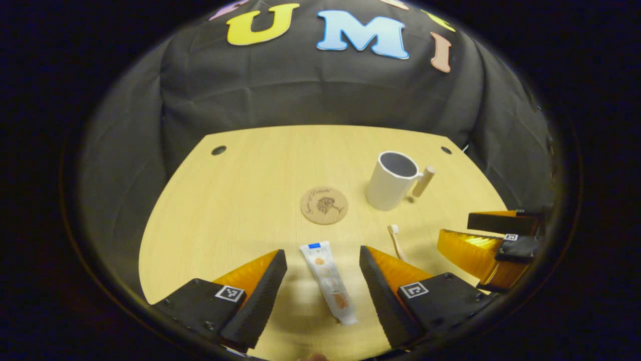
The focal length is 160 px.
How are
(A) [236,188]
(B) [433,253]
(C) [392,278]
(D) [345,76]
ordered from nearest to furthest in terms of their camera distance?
(C) [392,278] < (B) [433,253] < (A) [236,188] < (D) [345,76]

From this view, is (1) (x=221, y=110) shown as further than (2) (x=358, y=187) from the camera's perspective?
Yes

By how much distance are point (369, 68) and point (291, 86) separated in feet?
1.110

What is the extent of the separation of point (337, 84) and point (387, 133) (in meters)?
0.310

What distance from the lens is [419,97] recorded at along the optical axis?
0.524 metres

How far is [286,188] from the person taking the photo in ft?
1.169

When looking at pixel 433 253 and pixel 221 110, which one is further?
pixel 221 110

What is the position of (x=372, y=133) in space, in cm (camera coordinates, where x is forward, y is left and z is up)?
(58.0, -20.5, 22.5)

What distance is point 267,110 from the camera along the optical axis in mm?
611

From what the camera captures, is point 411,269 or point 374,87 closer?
point 411,269

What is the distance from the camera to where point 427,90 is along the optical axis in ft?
1.555

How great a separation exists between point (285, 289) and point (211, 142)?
24.62 inches

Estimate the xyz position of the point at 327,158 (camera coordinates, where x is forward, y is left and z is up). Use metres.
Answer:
(0.444, -0.019, 0.081)

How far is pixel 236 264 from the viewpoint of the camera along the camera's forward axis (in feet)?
0.720

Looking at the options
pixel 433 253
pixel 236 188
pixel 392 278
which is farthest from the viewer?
pixel 236 188

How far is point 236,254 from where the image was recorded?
234 mm

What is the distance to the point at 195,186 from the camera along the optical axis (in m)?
0.346

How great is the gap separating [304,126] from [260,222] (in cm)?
46.4

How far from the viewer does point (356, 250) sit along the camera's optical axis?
0.257m

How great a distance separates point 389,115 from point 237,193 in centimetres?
71.1

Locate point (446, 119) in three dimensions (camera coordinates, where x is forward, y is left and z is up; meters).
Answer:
(0.527, -0.607, 0.353)

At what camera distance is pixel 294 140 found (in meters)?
0.515

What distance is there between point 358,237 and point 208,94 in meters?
0.889
